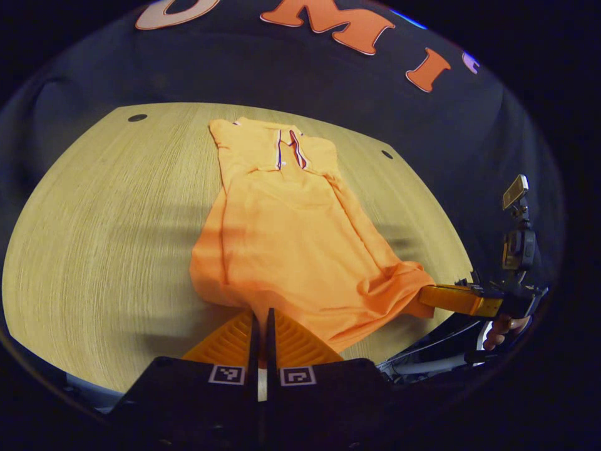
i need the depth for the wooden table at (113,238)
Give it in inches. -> 6.6
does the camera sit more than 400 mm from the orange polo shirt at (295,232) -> no
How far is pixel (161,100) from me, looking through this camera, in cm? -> 38.2
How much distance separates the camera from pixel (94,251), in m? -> 0.144
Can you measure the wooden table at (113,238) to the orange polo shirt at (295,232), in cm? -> 24.6
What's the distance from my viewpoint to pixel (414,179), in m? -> 0.629
